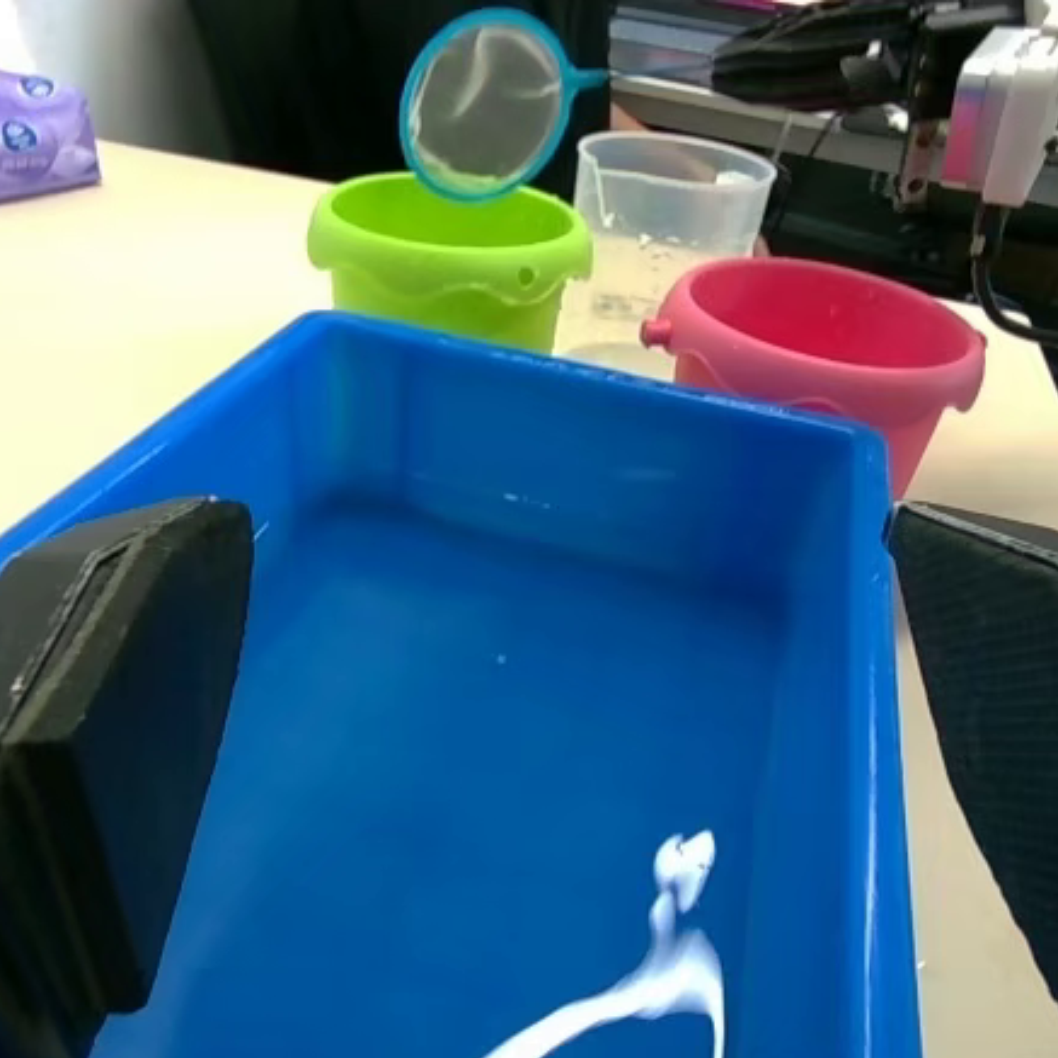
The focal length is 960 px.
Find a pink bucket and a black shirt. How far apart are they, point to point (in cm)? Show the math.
Pink bucket: pixel (884, 374), depth ≈ 30.1 cm
Black shirt: pixel (308, 71), depth ≈ 95.1 cm
Offset across the image ≈ 55.8 cm
Depth offset = 95.1 - 30.1 = 65.0 cm
Straight-line distance = sqrt(offset across the image^2 + depth offset^2) = sqrt(55.8^2 + 65.0^2) = 85.7 cm
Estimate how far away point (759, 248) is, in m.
0.416
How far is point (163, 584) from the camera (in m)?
0.072
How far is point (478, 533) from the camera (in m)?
0.337
